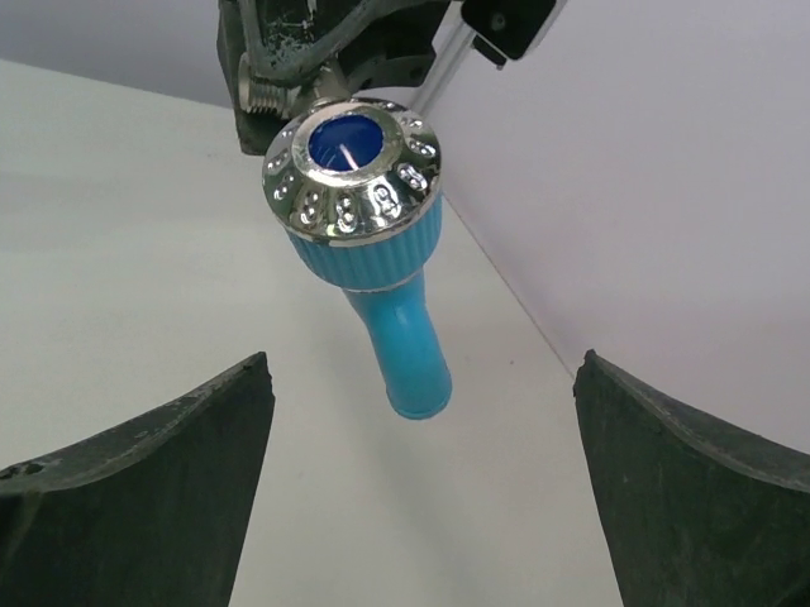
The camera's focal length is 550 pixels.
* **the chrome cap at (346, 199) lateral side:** Left.
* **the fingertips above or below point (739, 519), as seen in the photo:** Above.
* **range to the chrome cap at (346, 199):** 10.2 cm.
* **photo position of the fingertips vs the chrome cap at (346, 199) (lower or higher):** Lower.
